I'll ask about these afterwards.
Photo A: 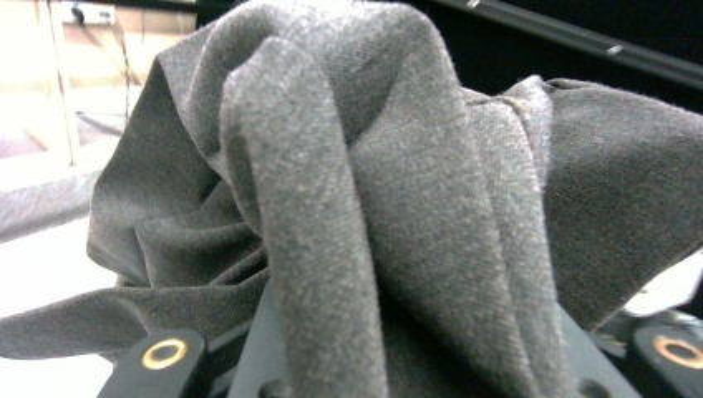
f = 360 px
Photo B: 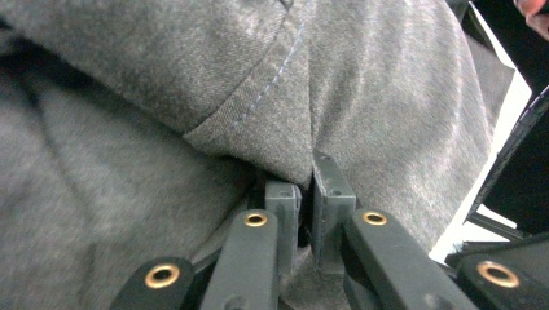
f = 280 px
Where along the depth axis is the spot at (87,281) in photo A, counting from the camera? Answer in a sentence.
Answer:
The z-distance from the camera to the spot at (87,281) in photo A is 386 mm.
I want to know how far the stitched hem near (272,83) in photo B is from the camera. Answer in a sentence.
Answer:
Looking through the camera, the stitched hem near (272,83) in photo B is about 80 mm away.
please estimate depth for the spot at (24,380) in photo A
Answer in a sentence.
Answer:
The depth of the spot at (24,380) in photo A is 298 mm.
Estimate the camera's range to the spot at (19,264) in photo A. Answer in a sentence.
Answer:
Measured from the camera, the spot at (19,264) in photo A is 395 mm away.
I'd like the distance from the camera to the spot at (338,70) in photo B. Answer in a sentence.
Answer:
The distance from the camera to the spot at (338,70) in photo B is 109 mm.
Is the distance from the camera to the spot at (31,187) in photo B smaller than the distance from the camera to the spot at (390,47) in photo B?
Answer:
yep
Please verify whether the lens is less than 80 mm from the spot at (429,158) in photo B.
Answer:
nope
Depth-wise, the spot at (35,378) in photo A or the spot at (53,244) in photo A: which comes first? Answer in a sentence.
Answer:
Comparing how far the spot at (35,378) in photo A and the spot at (53,244) in photo A are from the camera, the nearer is the spot at (35,378) in photo A.
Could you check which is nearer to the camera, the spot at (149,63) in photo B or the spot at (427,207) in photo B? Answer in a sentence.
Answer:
In the comparison between the spot at (149,63) in photo B and the spot at (427,207) in photo B, the closer to the camera is the spot at (149,63) in photo B.
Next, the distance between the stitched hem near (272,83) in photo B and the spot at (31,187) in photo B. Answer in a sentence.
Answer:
In the real scene, the stitched hem near (272,83) in photo B and the spot at (31,187) in photo B are separated by 81 mm, point to point.
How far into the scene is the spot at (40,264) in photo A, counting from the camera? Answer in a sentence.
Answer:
The range from the camera to the spot at (40,264) in photo A is 400 mm.
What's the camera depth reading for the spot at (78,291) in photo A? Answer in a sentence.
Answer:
Looking through the camera, the spot at (78,291) in photo A is about 373 mm away.
